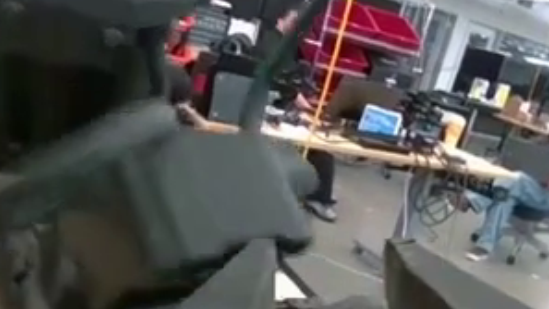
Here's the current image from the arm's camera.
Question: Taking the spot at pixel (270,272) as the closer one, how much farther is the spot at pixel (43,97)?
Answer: approximately 0.3 ft

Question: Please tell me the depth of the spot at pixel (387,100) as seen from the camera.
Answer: approximately 10.2 ft

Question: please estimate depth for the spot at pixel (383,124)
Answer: approximately 9.5 ft

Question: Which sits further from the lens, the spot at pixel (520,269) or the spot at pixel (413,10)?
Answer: the spot at pixel (413,10)

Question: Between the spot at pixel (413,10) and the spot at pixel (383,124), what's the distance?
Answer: approximately 10.0 ft

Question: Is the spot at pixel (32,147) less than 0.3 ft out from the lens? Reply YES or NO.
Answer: NO

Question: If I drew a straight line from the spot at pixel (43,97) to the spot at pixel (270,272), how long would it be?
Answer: approximately 0.4 ft

